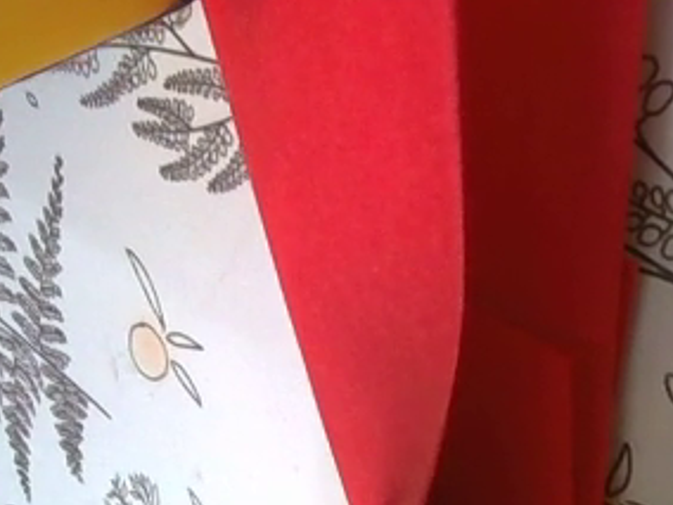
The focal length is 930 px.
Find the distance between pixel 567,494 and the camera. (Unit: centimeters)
8
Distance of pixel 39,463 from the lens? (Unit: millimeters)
154
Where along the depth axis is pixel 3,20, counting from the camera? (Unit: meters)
0.06
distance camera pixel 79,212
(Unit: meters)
0.13
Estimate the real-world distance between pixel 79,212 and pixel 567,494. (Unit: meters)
0.08
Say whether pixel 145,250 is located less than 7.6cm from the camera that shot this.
No.
